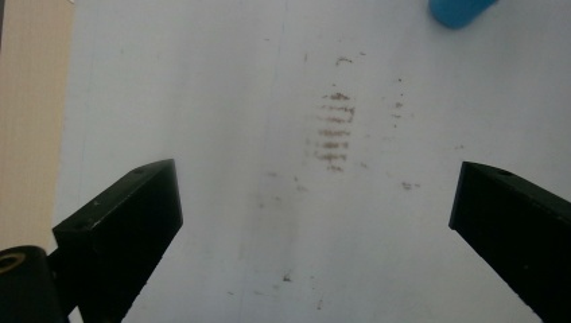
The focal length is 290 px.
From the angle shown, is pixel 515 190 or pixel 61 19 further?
pixel 61 19

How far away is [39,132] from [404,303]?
0.410 m

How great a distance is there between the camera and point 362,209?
27.5cm

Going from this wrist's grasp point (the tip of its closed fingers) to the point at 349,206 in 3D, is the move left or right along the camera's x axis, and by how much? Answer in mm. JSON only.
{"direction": "right", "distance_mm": 50}

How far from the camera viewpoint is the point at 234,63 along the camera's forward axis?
0.901 feet

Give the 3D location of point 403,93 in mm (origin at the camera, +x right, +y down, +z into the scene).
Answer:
(107, -62, 266)

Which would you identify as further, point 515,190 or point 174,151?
point 174,151

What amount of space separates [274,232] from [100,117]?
0.205 metres

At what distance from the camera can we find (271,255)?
28.4cm

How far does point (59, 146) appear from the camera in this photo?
0.296 metres

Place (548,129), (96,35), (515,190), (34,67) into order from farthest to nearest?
(34,67) → (96,35) → (548,129) → (515,190)

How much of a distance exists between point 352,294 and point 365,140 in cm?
14.8

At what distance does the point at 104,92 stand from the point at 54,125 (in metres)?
0.071

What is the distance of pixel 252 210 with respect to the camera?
282mm

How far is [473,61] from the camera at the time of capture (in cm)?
26.0

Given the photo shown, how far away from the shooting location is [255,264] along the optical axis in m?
0.285

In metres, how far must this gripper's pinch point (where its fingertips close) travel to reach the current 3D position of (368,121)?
0.175

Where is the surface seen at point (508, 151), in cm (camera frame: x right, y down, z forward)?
(20.2, -0.9, 26.3)

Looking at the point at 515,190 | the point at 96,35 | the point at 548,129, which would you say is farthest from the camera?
the point at 96,35

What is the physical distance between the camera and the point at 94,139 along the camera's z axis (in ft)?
0.949

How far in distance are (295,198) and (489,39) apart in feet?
0.740

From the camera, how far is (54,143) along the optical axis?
0.994ft

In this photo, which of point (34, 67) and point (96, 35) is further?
point (34, 67)

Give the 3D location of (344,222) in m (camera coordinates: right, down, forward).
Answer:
(0.055, 0.058, 0.277)

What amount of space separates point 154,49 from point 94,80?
0.068 meters

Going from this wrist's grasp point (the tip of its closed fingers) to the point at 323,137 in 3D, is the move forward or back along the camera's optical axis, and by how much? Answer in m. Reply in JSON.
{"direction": "forward", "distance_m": 0.160}

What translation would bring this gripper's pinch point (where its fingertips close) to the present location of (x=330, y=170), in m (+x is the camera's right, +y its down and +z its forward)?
(0.032, 0.000, 0.161)
